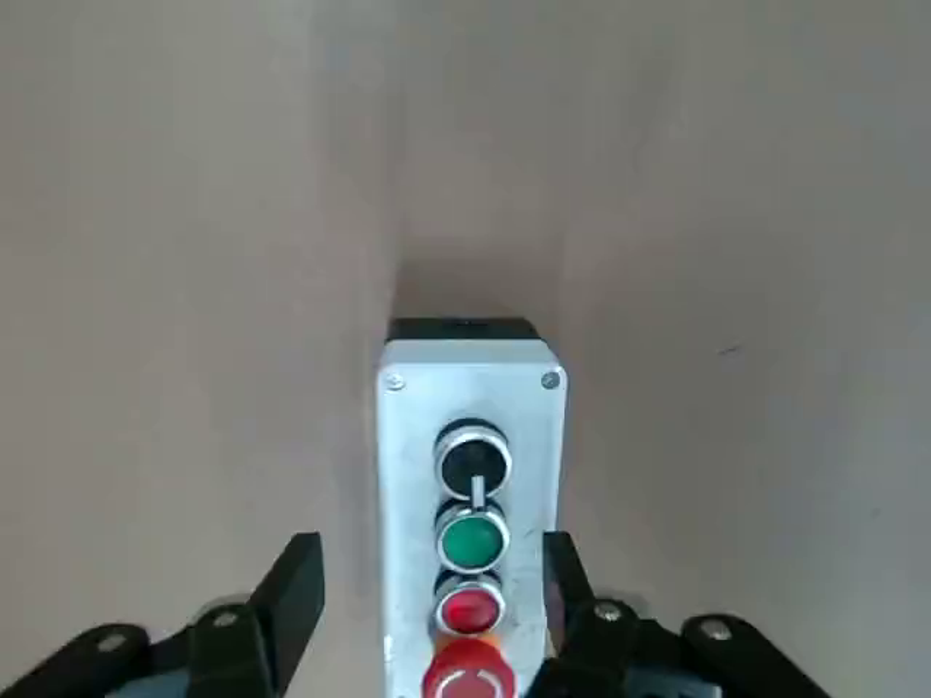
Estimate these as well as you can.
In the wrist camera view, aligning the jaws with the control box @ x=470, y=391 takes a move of 0.9 cm to the right and 3.4 cm up.
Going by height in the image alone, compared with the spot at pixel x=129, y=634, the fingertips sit higher.
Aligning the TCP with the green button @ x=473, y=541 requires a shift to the right.
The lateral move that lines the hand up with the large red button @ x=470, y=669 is 1.0 cm to the right.
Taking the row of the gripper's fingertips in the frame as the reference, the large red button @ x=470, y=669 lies below it.
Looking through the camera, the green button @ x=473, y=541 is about 21.3 cm away.
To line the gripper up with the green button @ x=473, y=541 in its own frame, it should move 1.1 cm to the right and 2.4 cm down.
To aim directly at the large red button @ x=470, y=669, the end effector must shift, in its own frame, down.
